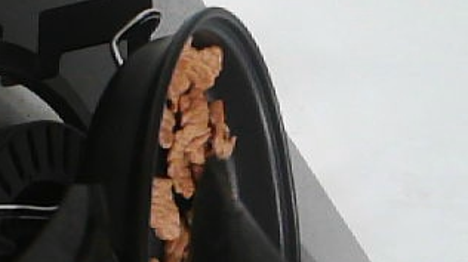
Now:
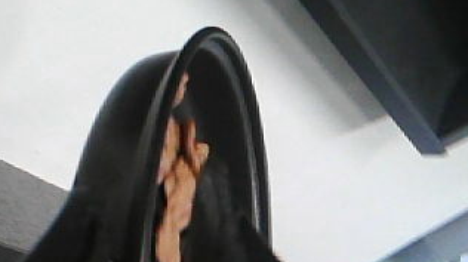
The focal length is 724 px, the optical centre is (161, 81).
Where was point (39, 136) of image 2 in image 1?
[311, 97]
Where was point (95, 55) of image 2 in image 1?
[428, 47]
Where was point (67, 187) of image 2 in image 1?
[296, 149]
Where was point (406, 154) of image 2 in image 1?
out of view
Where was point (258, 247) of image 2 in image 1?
on the gripper
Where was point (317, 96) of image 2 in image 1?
out of view
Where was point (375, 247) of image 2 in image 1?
out of view
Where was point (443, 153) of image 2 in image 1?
out of view
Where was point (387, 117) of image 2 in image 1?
out of view
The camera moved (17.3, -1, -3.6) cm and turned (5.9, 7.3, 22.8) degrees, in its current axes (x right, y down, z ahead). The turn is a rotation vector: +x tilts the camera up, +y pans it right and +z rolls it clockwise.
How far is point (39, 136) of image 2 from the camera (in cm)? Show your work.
Same point in image 1: (311, 97)
Lens distortion: small
With the camera's turn undone = (311, 97) rotated by (-5.9, -7.3, -22.8) degrees = (229, 128)
Disparity in x = 229 - 39 = 190 px
Pixels from centre = 229 - 161 = 68 px
Depth = (focal length * move right - pixels from centre * move ahead) / disparity = (724 * 17.3 - 68 * (-3.6)) / 190 = (12525.2 - (-244.8)) / 190 = 12770 / 190 = 67.2 cm
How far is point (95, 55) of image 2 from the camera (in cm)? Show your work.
Same point in image 1: (428, 47)
Lens distortion: small
With the camera's turn undone = (428, 47) rotated by (-5.9, -7.3, -22.8) degrees = (310, 41)
Disparity in x = 310 - 95 = 215 px
Pixels from centre = 310 - 161 = 149 px
Depth = (focal length * move right - pixels from centre * move ahead) / disparity = (724 * 17.3 - 149 * (-3.6)) / 215 = (12525.2 - (-536.4)) / 215 = 13061.6 / 215 = 60.8 cm
